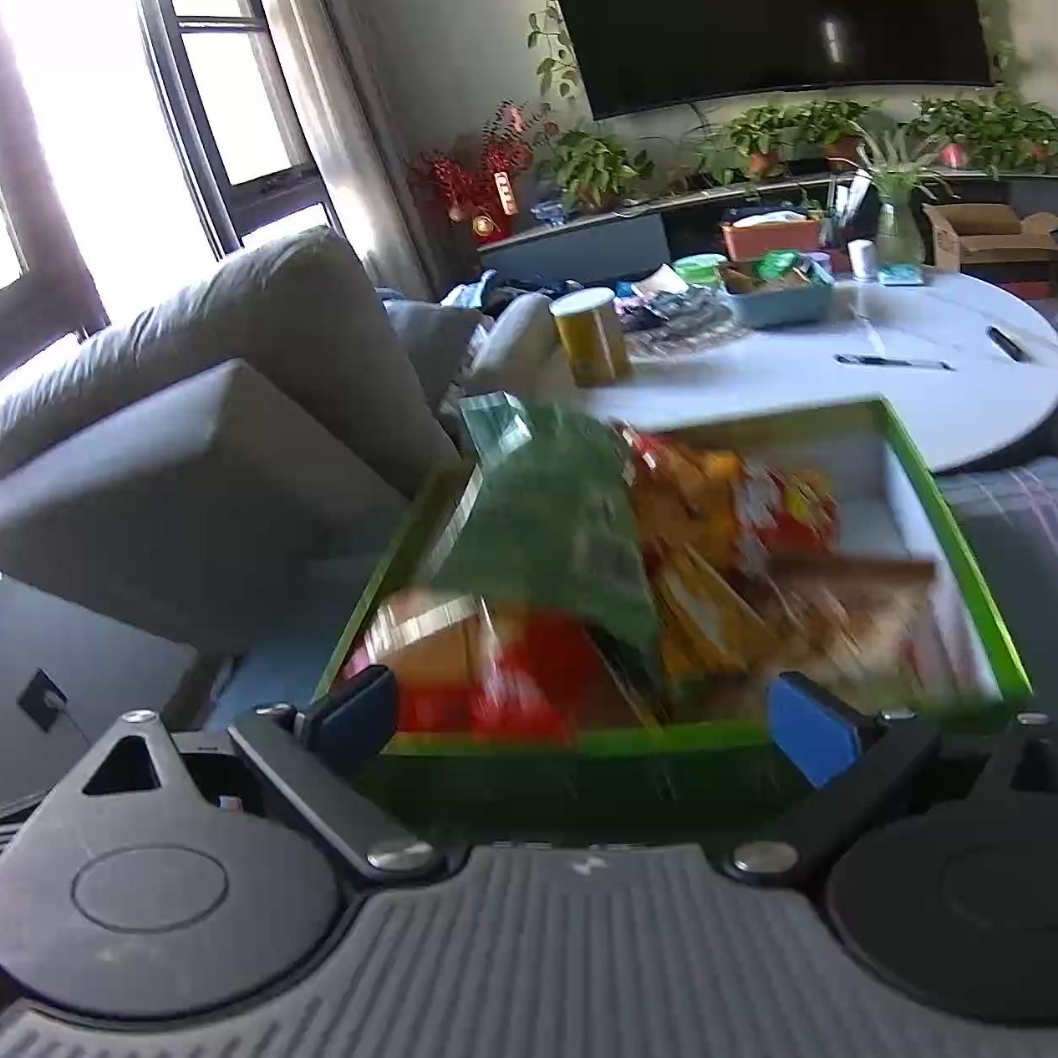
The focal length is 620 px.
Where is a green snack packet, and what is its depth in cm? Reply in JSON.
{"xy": [542, 527], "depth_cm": 21.4}
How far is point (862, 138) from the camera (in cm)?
152.5
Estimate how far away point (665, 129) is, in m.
1.721
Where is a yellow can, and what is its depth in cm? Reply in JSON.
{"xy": [584, 317], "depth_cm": 67.6}
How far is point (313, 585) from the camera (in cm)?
38.8
